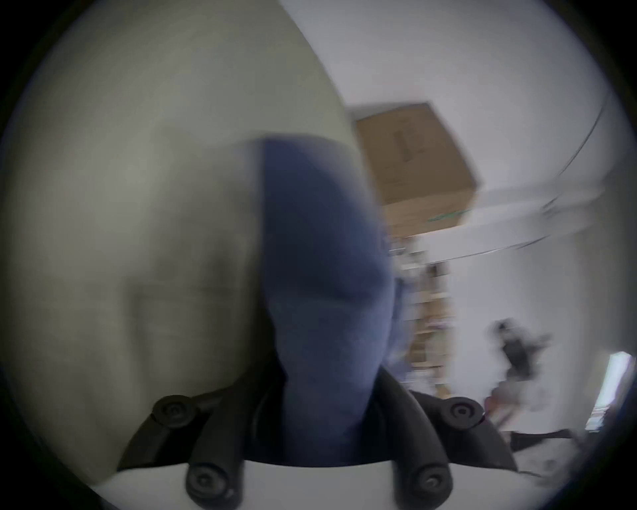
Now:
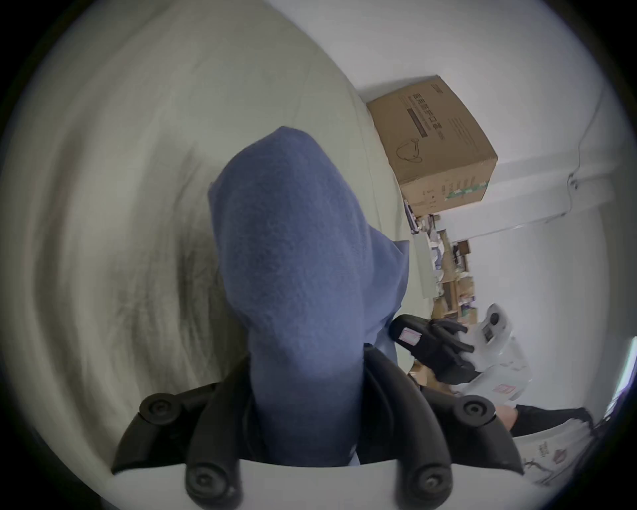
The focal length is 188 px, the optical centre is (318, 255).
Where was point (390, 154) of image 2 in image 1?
[373, 176]
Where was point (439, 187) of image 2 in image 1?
[419, 211]
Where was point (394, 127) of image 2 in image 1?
[379, 149]
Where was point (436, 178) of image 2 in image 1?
[417, 202]
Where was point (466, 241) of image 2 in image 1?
[438, 262]
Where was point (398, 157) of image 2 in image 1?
[381, 179]
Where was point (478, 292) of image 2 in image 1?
[450, 312]
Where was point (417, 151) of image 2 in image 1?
[400, 174]
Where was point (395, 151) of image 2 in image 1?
[379, 173]
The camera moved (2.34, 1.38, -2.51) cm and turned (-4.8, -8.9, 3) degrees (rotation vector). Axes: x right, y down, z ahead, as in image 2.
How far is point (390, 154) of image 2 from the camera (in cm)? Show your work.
Match in image 1: (373, 176)
Lens distortion: too large to triangulate
Depth by eye ≈ 75.5 cm
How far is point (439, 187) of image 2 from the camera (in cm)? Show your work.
Match in image 1: (419, 211)
Lens distortion: too large to triangulate
Depth by eye ≈ 73.1 cm
